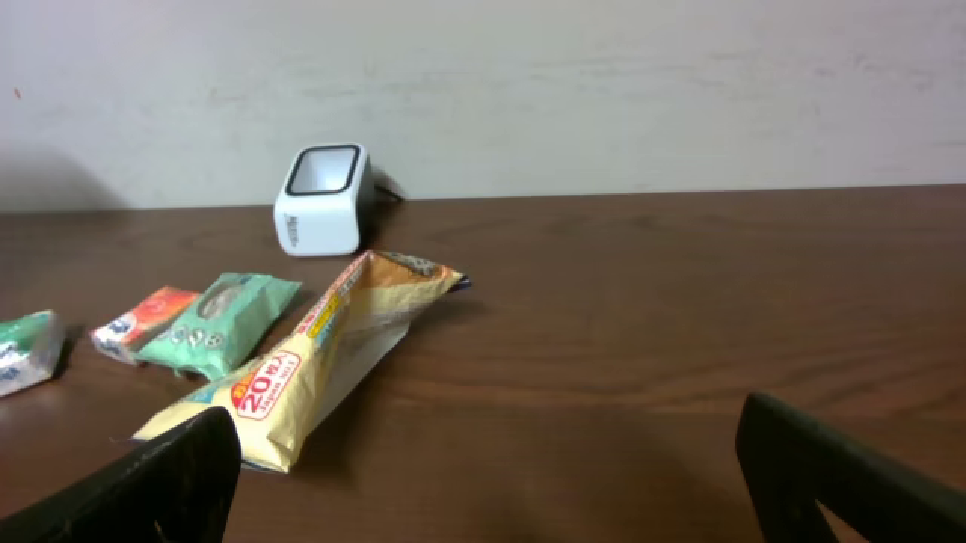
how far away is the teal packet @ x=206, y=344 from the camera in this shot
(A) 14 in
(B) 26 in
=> (A)
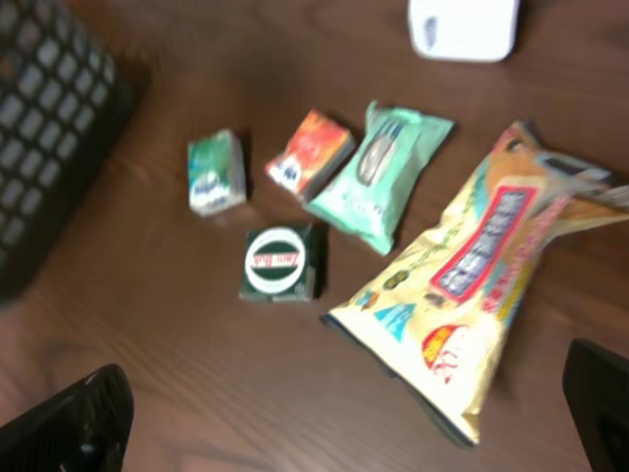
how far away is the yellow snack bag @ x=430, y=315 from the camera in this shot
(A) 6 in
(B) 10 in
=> (B)
